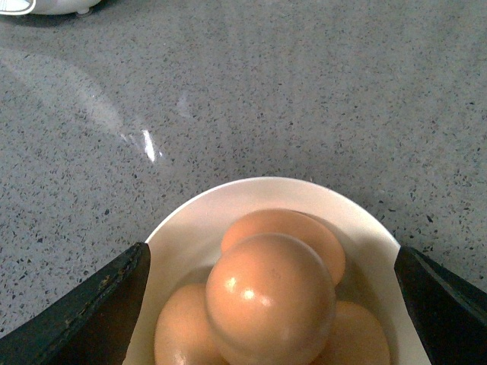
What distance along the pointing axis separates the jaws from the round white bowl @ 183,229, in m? approximately 0.034 m
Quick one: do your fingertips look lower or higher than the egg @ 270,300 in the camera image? higher
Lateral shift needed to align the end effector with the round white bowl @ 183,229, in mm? 36 mm to the left
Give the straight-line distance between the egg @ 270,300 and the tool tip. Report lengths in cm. approximately 1.9 cm
